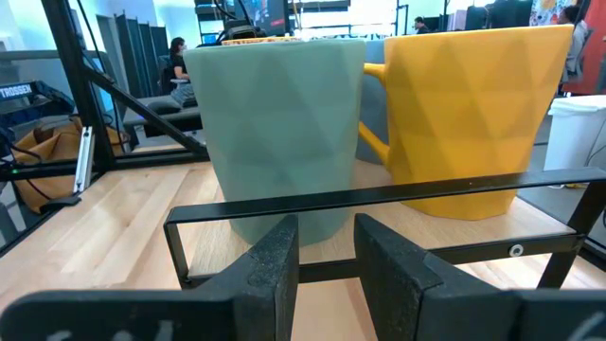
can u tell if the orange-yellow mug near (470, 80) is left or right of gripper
right
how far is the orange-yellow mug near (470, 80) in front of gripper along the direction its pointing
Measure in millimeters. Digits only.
65
